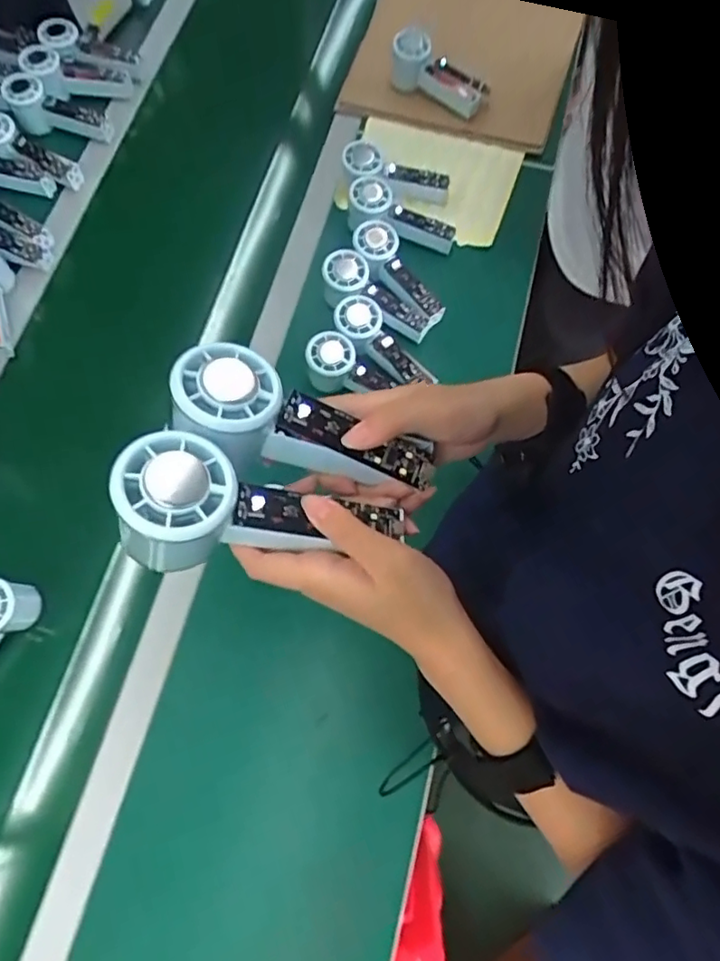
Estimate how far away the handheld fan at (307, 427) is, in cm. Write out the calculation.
Edges: (176, 361), (425, 489)
Actual size ≈ 15.8 cm
Size in pixels = √((425 − 176)² + (489 − 361)²) = 280 px
Focal length ≈ 590 px
Distance from the camera = focal length × actual size ÷ size in pixels = 590 × 15.8 ÷ 280 = 33.3 cm
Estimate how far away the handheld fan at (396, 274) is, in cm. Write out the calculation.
Edges: (364, 221), (430, 327)
Actual size ≈ 16.3 cm
Size in pixels = √((430 − 364)² + (327 − 221)²) = 125 px
Distance from the camera = focal length × actual size ÷ size in pixels = 590 × 16.3 ÷ 125 = 76.9 cm
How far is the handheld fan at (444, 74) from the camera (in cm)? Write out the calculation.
Edges: (392, 40), (477, 112)
Actual size ≈ 17.4 cm
Size in pixels = √((477 − 392)² + (112 − 40)²) = 111 px
Distance from the camera = focal length × actual size ÷ size in pixels = 590 × 17.4 ÷ 111 = 92.5 cm
